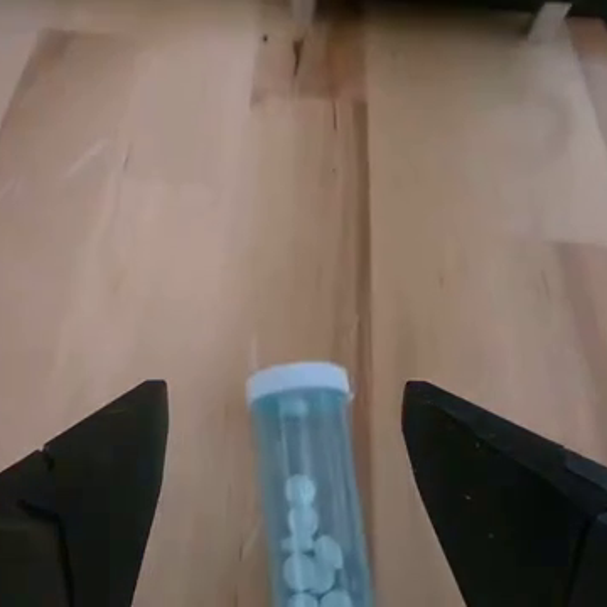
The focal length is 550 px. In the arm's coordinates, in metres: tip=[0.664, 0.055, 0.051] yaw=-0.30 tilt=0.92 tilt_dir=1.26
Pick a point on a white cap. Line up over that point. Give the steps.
White cap: pixel (314, 373)
Where the gripper would land: (281, 447)
Offset right in the image ≈ 0.008 m
Offset up in the image ≈ 0.015 m
Image right, in the arm's axes = (cos(yaw), sin(yaw)) = (cos(-0.30), sin(-0.30)) = (0.955, -0.296)
Image up, in the arm's axes = (-sin(yaw), cos(yaw)) = (0.296, 0.955)
Move = offset right · image right + offset up · image up = 0.008 · (0.955, -0.296) + 0.015 · (0.296, 0.955) = (0.012, 0.012) m
New position = tip + move = (0.664, 0.055) + (0.012, 0.012) = (0.676, 0.067) m
Distance to move = √(0.012² + 0.012²) = 0.017 m
Lined up before the move (within 0.02 m)? 0.017 < 0.02, so yes
